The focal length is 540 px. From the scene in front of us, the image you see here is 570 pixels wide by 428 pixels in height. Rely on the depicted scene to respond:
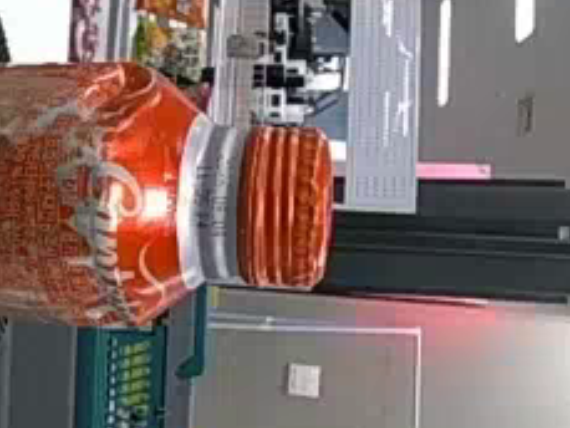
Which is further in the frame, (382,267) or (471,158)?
(471,158)

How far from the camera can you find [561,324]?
223.7 centimetres

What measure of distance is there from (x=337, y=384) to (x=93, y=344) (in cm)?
214.7

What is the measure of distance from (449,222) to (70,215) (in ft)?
4.979

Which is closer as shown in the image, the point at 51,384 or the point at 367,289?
the point at 51,384

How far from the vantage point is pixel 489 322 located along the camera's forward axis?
2.246m

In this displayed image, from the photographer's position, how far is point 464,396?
2253 mm

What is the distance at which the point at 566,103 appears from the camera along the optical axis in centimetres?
362.3

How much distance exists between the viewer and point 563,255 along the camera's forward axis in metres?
1.493

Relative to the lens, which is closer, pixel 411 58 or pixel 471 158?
pixel 411 58

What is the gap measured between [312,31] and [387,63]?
24.178 ft

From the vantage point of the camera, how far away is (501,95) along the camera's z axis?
463.2 cm

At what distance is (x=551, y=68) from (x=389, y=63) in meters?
2.796

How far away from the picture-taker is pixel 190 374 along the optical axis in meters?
0.551

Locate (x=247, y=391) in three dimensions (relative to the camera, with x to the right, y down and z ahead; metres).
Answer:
(-0.165, 0.743, 2.296)

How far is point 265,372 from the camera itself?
229.4cm

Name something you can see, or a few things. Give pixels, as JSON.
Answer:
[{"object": "ribbed orange cap", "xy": [285, 207]}]

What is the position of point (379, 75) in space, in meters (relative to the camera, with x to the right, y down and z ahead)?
(0.260, -0.391, 1.555)
